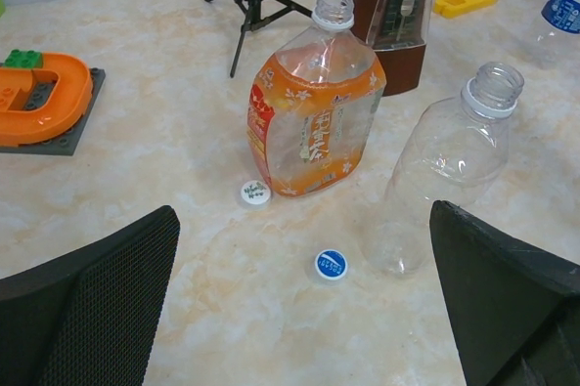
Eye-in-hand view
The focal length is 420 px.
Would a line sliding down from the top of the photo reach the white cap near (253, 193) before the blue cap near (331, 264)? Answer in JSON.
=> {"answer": "yes"}
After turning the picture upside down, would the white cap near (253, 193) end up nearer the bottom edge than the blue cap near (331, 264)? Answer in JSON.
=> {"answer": "yes"}
